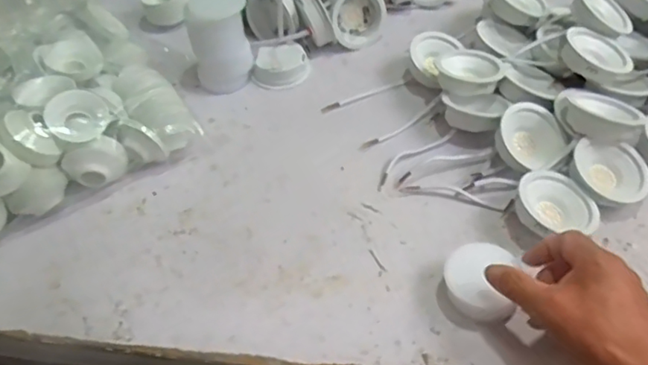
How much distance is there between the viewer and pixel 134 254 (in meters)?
0.537

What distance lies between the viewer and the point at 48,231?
56.2 centimetres

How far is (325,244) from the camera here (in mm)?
525

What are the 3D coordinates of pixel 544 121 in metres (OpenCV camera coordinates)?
(0.215, -0.060, 0.572)

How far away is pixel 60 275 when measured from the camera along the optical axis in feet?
1.737

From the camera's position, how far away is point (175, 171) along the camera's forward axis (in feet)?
1.961

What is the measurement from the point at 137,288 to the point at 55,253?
97 mm

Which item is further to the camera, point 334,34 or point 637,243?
point 334,34

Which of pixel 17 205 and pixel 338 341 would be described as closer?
pixel 338 341

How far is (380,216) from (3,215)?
350 millimetres

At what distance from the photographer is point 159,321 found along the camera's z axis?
489mm

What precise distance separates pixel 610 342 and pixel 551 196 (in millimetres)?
190

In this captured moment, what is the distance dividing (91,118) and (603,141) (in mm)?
483

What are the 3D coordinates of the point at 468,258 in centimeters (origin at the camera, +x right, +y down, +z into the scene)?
(11.6, 6.1, 46.9)

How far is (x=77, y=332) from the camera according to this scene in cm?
48.9

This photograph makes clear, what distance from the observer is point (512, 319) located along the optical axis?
46.4 centimetres

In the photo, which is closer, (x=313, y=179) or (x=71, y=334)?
(x=71, y=334)

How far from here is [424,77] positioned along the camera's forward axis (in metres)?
0.639

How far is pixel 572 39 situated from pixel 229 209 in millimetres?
390

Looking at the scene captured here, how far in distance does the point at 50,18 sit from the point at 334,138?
1.203 ft

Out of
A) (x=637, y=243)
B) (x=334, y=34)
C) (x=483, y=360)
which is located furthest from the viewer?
(x=334, y=34)

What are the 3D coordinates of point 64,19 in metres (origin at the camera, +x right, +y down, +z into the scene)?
(-0.306, -0.192, 0.689)

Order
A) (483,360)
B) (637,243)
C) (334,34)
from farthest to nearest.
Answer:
(334,34) → (637,243) → (483,360)
